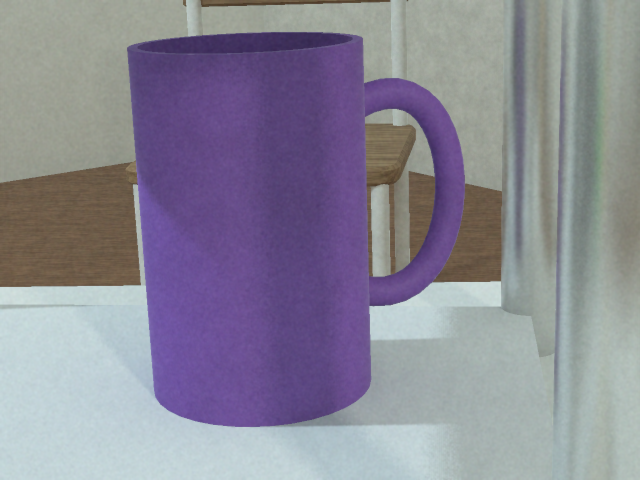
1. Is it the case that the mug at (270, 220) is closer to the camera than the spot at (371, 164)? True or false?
true
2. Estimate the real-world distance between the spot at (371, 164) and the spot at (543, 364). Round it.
Roughly 131 cm in a straight line.
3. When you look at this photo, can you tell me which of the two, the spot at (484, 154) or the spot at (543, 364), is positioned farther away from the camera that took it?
The spot at (484, 154) is the more distant one.
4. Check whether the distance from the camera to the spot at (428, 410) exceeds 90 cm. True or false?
false
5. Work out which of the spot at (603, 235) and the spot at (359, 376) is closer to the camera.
The spot at (603, 235) is nearer the lens.
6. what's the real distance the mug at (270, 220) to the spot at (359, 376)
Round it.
Straight line: 6 cm.
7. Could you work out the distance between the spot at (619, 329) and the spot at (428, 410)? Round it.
Just about 16 cm.
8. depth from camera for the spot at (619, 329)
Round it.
Estimated at 18 cm.
